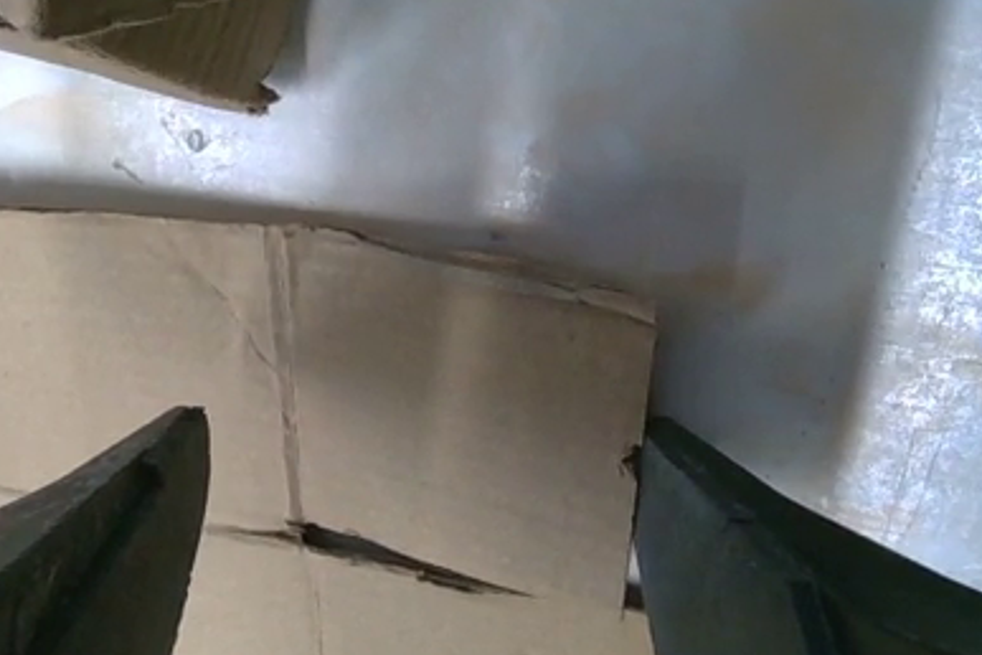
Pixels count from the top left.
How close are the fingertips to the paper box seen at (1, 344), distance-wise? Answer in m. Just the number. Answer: 0.081
